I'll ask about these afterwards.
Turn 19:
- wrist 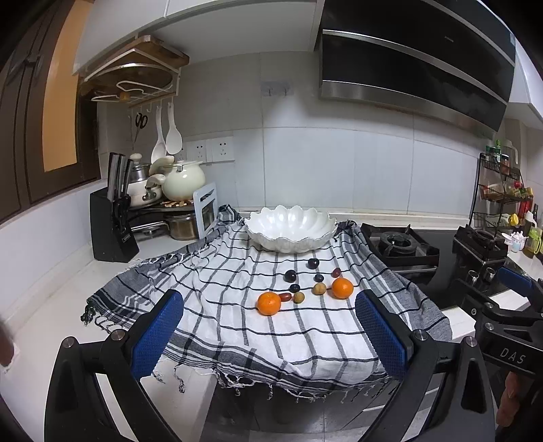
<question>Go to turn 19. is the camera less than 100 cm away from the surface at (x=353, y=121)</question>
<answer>Yes.</answer>
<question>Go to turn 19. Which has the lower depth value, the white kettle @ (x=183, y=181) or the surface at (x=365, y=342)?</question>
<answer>The surface at (x=365, y=342).</answer>
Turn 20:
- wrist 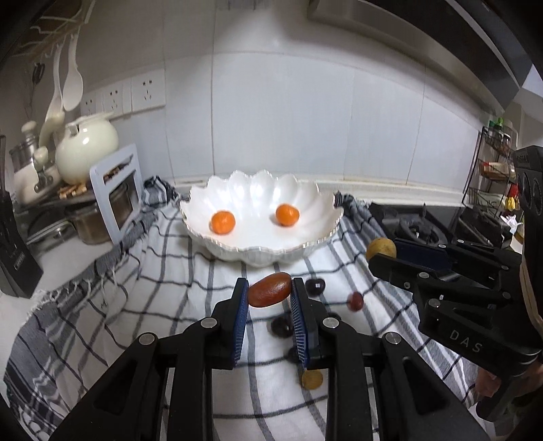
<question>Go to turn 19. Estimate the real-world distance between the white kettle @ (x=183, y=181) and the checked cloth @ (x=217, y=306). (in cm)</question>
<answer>42.4 cm.</answer>
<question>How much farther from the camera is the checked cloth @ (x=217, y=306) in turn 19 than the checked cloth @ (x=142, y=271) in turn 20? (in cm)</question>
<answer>10.3 cm.</answer>
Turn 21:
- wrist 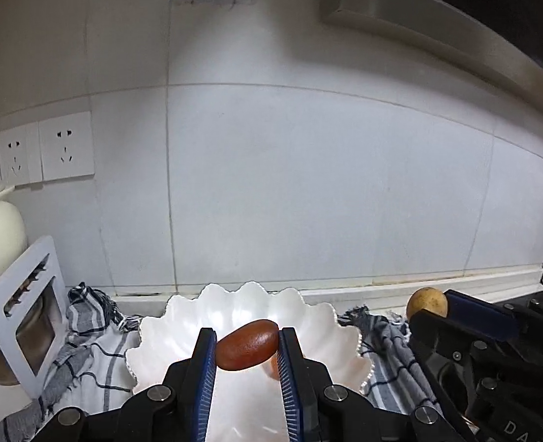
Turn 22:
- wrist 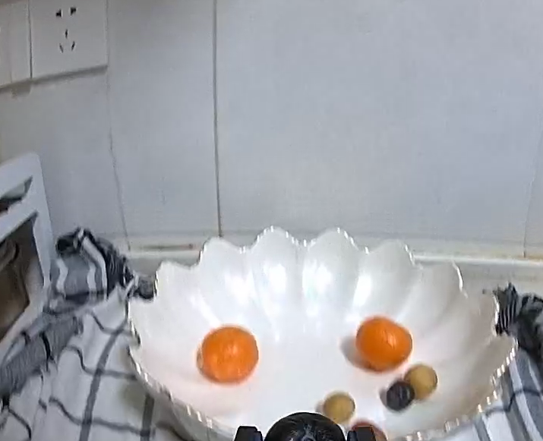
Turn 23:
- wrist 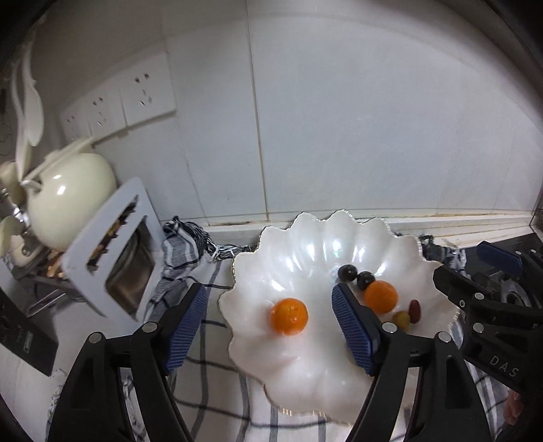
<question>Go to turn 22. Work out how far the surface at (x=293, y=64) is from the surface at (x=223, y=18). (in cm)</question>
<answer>8.0 cm.</answer>
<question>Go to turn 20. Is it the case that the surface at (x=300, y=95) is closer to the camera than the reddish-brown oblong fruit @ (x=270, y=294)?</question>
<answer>No.</answer>
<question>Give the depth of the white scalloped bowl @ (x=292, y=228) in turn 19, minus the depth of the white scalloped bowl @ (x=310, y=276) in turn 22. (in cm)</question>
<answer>27.2 cm.</answer>
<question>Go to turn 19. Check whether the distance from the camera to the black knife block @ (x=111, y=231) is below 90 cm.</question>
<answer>Yes.</answer>
